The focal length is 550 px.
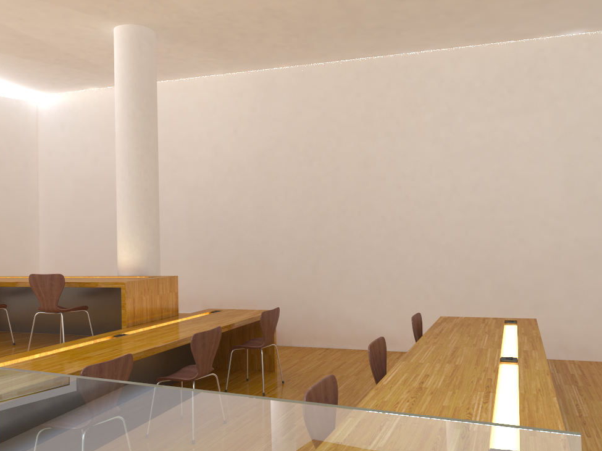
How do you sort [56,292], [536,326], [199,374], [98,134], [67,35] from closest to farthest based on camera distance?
[199,374] → [536,326] → [56,292] → [67,35] → [98,134]

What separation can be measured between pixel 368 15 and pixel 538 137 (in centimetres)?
219

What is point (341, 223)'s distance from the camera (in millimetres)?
6525

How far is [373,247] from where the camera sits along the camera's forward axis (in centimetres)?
638

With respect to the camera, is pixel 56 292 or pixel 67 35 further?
pixel 67 35

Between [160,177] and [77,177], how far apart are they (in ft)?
4.76

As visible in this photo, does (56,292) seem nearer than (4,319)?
Yes

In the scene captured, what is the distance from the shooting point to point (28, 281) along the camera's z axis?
495 centimetres

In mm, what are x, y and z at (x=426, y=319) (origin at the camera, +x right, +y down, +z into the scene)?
(1413, 1060, 6138)

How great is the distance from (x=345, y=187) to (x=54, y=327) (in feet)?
11.7

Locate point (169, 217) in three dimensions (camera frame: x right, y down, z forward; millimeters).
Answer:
(-1780, -108, 7414)

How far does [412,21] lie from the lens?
5.45 meters

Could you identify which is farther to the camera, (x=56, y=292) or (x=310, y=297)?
(x=310, y=297)

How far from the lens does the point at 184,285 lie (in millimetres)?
7305

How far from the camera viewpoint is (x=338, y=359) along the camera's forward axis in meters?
5.91

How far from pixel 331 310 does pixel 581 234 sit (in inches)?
112

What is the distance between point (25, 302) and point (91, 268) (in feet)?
6.44

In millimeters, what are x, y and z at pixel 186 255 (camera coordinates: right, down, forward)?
(-1531, 404, 7303)

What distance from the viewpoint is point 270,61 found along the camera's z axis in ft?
21.8

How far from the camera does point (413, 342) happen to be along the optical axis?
6186 mm

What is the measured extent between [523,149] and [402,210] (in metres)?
1.44

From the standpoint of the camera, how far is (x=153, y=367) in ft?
15.7

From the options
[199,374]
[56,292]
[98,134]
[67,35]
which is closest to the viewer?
[199,374]
